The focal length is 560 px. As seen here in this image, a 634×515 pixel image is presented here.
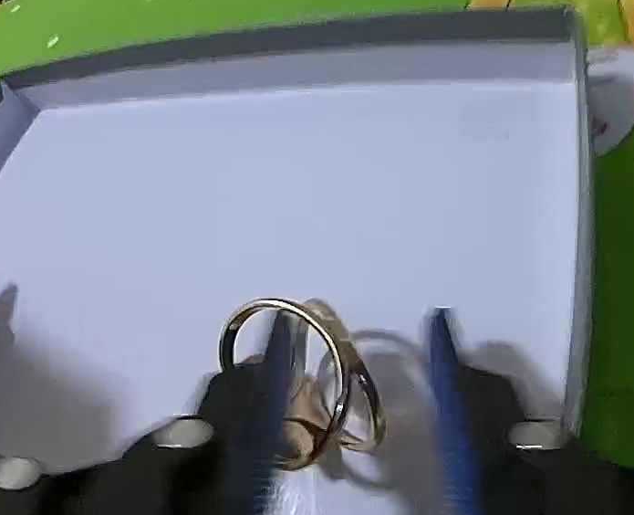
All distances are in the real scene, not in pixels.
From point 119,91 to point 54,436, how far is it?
15.8 cm

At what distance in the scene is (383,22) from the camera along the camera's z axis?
7.00 inches

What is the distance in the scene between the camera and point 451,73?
18.3cm

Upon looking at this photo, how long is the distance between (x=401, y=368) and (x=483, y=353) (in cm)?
2.1

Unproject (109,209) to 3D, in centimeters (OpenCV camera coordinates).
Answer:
(-8.4, -1.8, 21.6)

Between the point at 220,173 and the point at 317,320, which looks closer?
the point at 317,320

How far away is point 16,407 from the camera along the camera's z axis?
0.591ft

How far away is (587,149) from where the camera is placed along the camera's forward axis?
125mm

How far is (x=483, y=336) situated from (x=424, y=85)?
9.6cm

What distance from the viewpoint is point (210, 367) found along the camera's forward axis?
16.3 cm

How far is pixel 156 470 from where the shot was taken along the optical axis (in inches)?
2.87

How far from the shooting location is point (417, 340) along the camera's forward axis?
0.14 meters

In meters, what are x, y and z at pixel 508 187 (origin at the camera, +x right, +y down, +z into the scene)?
(0.056, -0.020, 0.157)

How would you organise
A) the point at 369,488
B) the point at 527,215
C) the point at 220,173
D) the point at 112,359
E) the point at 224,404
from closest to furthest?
the point at 224,404
the point at 369,488
the point at 527,215
the point at 112,359
the point at 220,173

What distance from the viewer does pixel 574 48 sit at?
0.15m

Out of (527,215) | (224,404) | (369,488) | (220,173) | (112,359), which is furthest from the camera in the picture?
(220,173)

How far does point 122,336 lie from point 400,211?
0.327 feet

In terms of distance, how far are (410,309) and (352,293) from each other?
18 mm

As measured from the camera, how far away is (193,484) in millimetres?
76

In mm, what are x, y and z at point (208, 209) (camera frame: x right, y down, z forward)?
(-38, -16, 196)

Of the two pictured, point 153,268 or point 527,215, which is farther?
point 153,268

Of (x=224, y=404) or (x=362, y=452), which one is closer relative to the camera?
(x=224, y=404)

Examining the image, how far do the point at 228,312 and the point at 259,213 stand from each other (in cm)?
3.7
